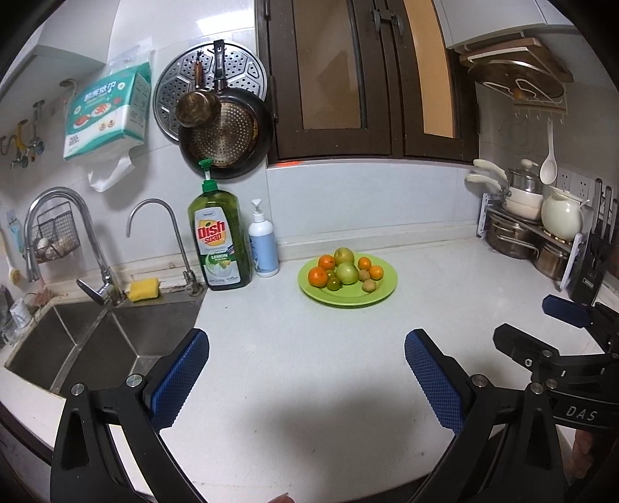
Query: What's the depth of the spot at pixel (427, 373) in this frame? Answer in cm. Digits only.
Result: 8.4
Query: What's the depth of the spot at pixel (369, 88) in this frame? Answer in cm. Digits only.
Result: 53.7
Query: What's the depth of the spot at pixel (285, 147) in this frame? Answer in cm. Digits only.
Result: 59.4
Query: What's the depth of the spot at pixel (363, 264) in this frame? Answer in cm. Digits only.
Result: 54.9
